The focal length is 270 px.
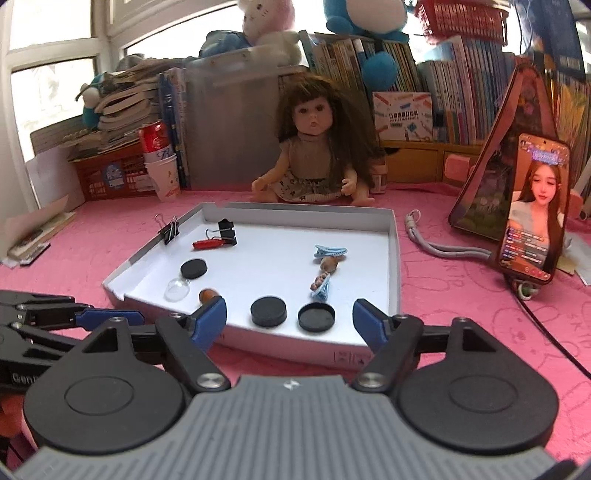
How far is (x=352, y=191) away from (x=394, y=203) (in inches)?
3.64

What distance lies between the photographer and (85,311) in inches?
6.47

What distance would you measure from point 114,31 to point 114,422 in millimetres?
1191

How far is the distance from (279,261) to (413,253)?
0.554 feet

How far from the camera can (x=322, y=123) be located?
1.408 ft

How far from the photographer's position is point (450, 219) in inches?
13.70

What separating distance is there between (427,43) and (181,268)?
0.700 m

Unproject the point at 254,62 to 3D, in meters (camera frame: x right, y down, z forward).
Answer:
(-0.079, -0.366, 0.498)

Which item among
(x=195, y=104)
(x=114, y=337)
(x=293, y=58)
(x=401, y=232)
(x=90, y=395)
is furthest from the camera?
(x=195, y=104)

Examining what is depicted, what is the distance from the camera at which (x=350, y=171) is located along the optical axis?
44.6 centimetres

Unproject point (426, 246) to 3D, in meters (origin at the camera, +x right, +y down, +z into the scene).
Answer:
(0.169, 0.014, 0.318)

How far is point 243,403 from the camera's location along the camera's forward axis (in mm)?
49

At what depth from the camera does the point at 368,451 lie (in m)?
0.035

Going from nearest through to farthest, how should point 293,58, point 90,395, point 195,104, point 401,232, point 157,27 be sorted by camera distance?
1. point 90,395
2. point 401,232
3. point 293,58
4. point 195,104
5. point 157,27

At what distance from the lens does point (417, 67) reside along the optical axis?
0.465m

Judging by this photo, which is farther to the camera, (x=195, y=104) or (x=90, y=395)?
(x=195, y=104)

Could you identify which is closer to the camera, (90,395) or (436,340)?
(90,395)

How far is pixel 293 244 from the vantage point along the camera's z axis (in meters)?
0.364

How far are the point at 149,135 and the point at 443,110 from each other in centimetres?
60.8

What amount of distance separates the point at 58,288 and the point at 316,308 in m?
0.394

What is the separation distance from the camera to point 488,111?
428mm

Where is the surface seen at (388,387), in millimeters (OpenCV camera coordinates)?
(22, 35, 54)

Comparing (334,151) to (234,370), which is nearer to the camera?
(234,370)
